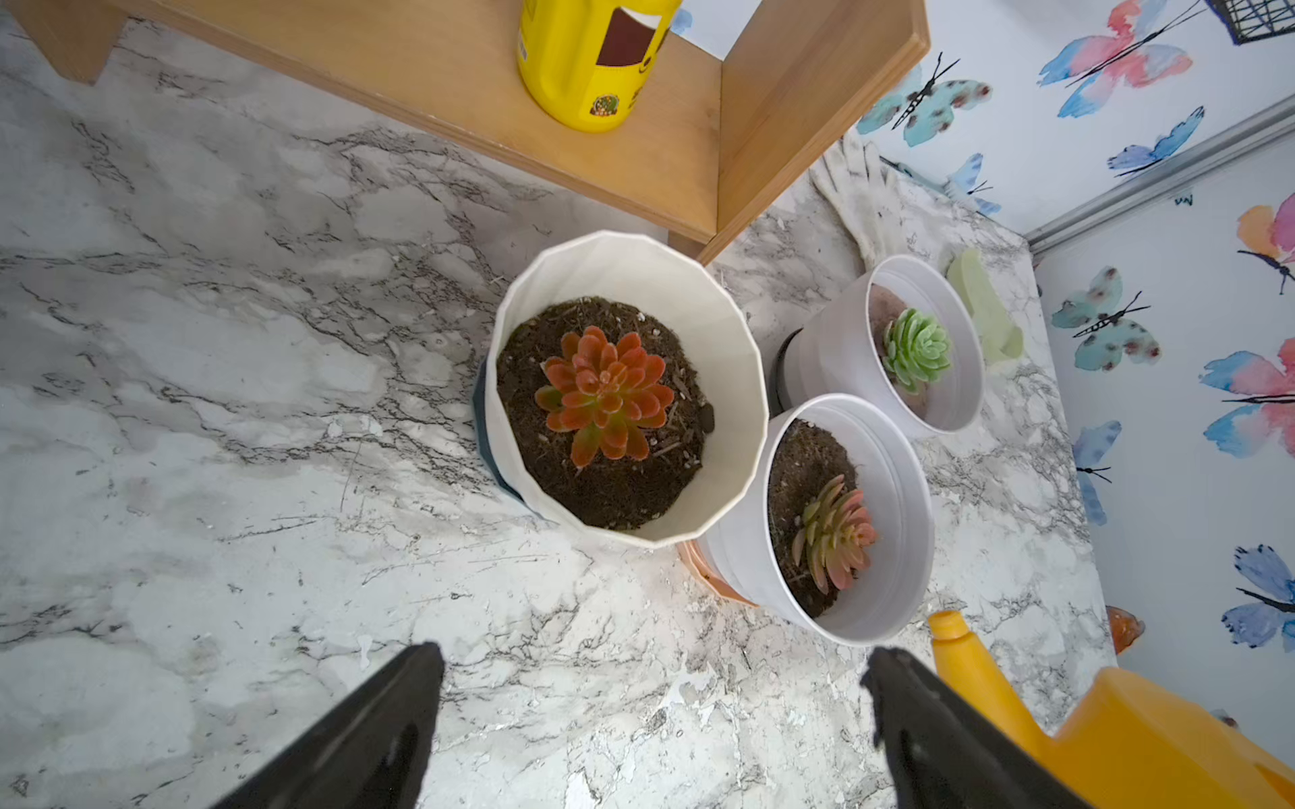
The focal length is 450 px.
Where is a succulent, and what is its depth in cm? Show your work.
Position in the image: (604, 397)
Edges: (585, 329), (621, 457)
Size in pixels = sqrt((621 - 585)^2 + (457 - 329)^2) = 133 px
Real size ≈ 6.0 cm
Depth = focal length * real size / size in pixels = 450 * 6.0 / 133 = 20.3 cm
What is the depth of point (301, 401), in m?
0.250
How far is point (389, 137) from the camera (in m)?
0.302
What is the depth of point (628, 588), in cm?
31.0
